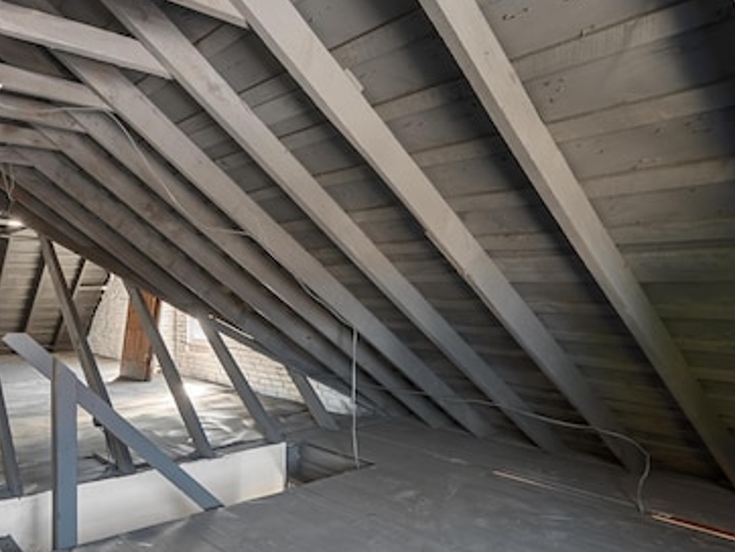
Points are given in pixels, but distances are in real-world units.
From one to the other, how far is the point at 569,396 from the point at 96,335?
852cm

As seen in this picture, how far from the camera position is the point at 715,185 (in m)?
2.02

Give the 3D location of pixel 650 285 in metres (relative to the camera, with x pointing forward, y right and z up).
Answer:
(2.55, 1.15, -0.04)

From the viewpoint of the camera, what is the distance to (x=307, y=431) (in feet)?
16.1

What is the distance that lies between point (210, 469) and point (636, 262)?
10.5ft

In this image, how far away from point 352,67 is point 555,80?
0.70 meters

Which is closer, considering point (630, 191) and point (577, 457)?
point (630, 191)

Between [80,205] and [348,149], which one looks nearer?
[348,149]

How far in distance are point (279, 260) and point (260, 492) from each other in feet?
7.11

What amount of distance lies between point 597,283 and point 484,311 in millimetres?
804

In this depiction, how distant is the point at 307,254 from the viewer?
11.1 feet

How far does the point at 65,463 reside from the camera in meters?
2.66

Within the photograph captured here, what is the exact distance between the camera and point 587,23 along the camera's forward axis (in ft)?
5.65

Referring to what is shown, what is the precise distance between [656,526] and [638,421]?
1.99ft

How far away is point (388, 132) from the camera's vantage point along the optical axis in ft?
7.45

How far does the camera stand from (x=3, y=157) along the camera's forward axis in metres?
3.53

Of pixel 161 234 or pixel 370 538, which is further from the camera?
pixel 161 234

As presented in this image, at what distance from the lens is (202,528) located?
2943 millimetres

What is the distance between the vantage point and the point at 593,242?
90.9 inches

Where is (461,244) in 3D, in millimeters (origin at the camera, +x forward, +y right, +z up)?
(2623, 398, 133)

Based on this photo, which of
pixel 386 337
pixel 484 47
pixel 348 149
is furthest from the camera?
pixel 386 337

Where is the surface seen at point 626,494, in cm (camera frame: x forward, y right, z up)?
(349, 145, -124)

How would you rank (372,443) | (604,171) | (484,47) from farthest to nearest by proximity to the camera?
1. (372,443)
2. (604,171)
3. (484,47)
